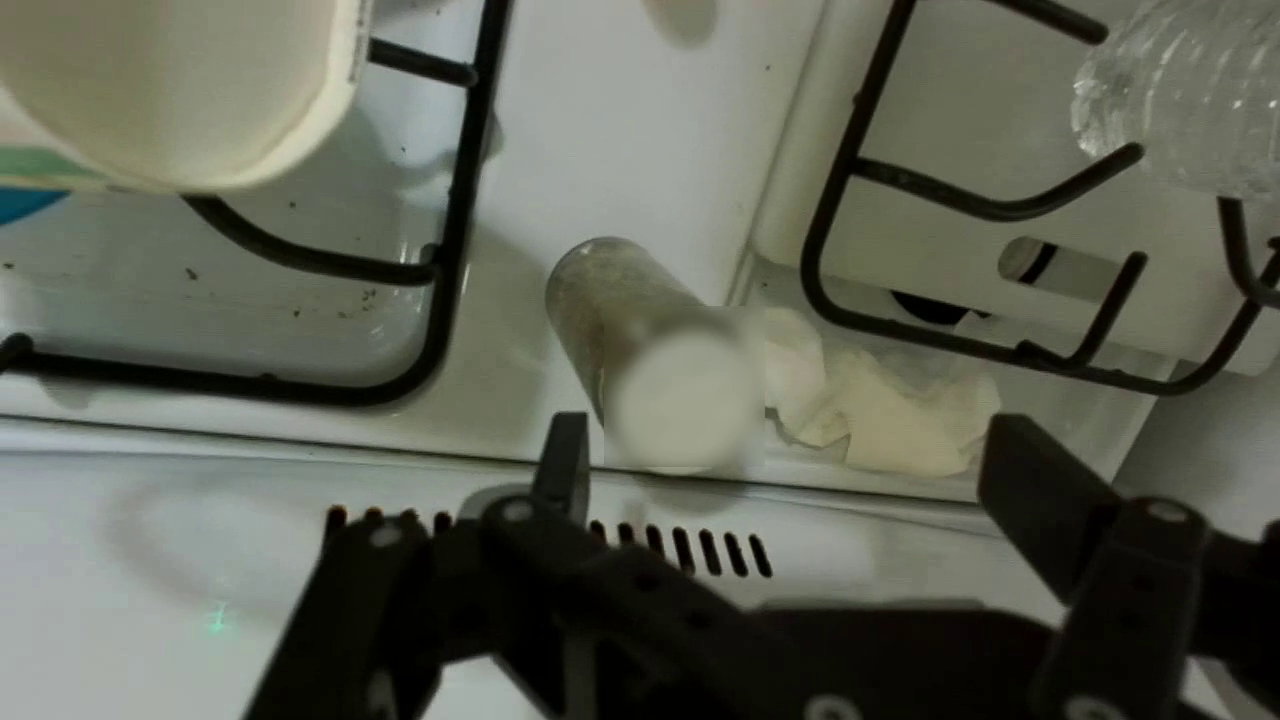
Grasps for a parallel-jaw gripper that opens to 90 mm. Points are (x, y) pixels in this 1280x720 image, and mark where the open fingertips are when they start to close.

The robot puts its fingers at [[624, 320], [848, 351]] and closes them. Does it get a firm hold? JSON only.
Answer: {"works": false, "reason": "finger_hits_object"}

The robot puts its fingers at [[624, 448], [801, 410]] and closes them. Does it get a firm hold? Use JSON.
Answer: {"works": false, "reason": "slips"}

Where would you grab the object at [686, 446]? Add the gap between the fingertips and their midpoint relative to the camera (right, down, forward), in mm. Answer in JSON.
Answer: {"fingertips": [[558, 416], [746, 292]], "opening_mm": 60, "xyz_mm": [2, -2, 194]}

